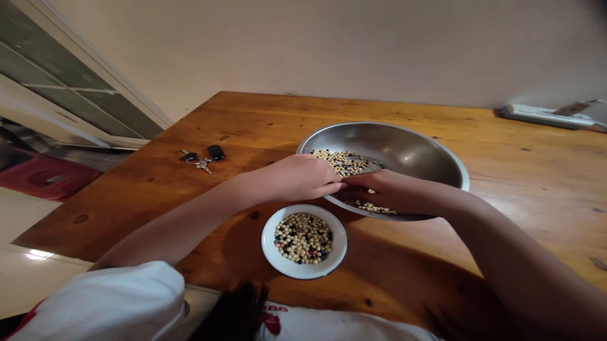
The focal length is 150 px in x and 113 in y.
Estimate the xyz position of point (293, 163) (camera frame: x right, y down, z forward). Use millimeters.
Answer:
(-5, -11, 175)

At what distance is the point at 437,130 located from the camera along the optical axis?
0.407m

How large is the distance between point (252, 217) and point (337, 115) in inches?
17.41

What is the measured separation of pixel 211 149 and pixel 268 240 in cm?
29.2

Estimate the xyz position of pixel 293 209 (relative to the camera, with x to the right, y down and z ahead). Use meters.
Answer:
(-0.006, 0.078, 0.223)

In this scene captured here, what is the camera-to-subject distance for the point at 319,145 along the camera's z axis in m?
0.309

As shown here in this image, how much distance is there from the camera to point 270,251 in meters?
0.192

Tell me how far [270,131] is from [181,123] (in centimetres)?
26.5

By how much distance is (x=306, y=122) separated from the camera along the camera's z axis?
1.411 feet

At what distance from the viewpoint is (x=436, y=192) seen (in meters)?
0.144

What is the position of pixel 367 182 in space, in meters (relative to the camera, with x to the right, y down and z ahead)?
(0.087, 0.018, 0.183)

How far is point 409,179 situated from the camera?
168 millimetres

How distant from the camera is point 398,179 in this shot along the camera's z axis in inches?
6.63

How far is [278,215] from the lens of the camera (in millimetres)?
218

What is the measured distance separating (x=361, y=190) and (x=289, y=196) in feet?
0.320

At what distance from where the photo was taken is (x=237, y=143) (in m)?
0.371
